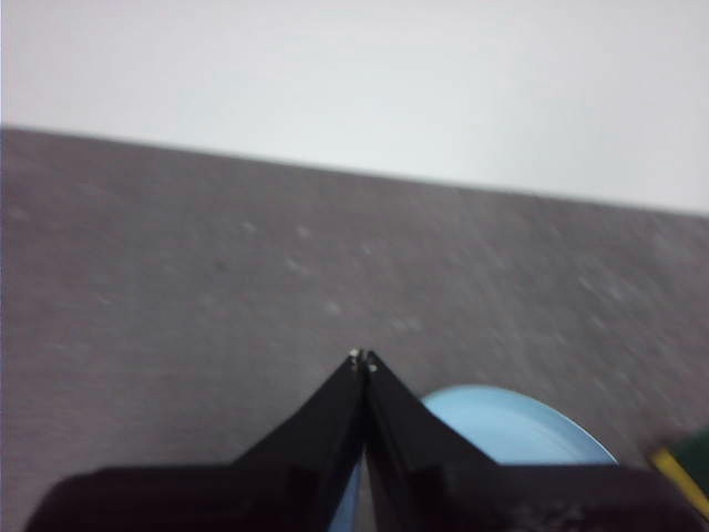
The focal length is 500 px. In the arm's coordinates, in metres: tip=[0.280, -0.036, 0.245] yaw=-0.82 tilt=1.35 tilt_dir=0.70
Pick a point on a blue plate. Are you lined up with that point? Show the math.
Blue plate: pixel (509, 427)
Going straight down, the gripper lands: below the picture
Error right in the picture ≈ 0.174 m
Error up in the picture ≈ 0.186 m
Picture right, in the arm's axes = (cos(yaw), sin(yaw)) = (cos(-0.82), sin(-0.82)) = (0.682, -0.731)
Picture up, in the arm's axes = (-sin(yaw), cos(yaw)) = (0.731, 0.682)
Move = error right × picture right + error up × picture up = 0.174 × (0.682, -0.731) + 0.186 × (0.731, 0.682) = (0.255, 0.000) m
Goal = tip + move = (0.280, -0.036) + (0.255, 0.000) = (0.535, -0.036) m
Length of the move = √(0.255² + 0.000²) = 0.255 m
Lined up (within 0.02 m)? 0.255 ≥ 0.02, so no
